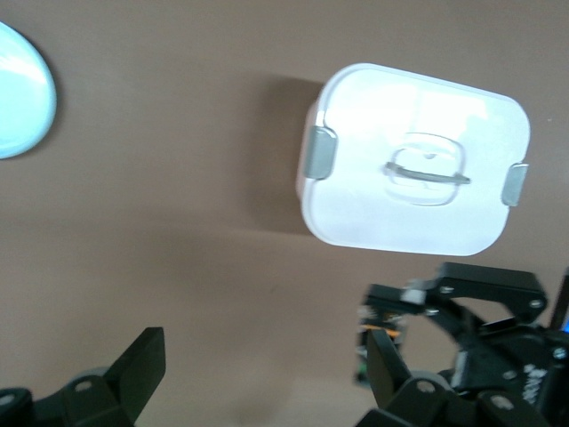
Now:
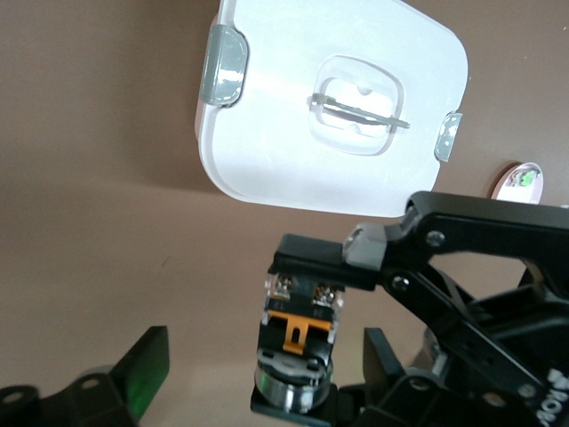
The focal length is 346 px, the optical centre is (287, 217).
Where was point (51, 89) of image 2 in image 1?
[203, 168]
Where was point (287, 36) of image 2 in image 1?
[365, 126]
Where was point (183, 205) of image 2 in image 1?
[288, 245]
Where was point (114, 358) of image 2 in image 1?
[235, 364]
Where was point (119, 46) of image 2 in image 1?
[246, 135]
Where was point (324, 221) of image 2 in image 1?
[406, 257]
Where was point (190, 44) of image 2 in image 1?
[294, 126]
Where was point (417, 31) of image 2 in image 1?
[474, 104]
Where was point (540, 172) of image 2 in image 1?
out of view
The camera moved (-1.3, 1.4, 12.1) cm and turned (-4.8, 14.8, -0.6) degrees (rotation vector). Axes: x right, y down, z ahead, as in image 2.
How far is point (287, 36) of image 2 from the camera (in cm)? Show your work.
Same point in image 1: (365, 126)
Lens distortion: small
Without the rotation = (365, 126) rotated by (4.8, -14.8, 0.6) degrees = (276, 97)
Disparity in y = 97 − 36 = 61 px
Pixels from centre = 97 − 217 = -120 px
Depth = (focal length × move down − pixels from centre × move ahead) ÷ disparity = (346 × 1.4 − (-120) × 12.1) ÷ 61 = (484.4 − (-1452)) ÷ 61 = 1936.4 ÷ 61 = 31.7 cm
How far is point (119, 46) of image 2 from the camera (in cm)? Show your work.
Same point in image 1: (246, 135)
Lens distortion: small
Without the rotation = (246, 135) rotated by (4.8, -14.8, 0.6) degrees = (149, 96)
Disparity in y = 96 − 46 = 50 px
Pixels from centre = 96 − 217 = -121 px
Depth = (focal length × move down − pixels from centre × move ahead) ÷ disparity = (346 × 1.4 − (-121) × 12.1) ÷ 50 = (484.4 − (-1464.1)) ÷ 50 = 1948.5 ÷ 50 = 39.0 cm
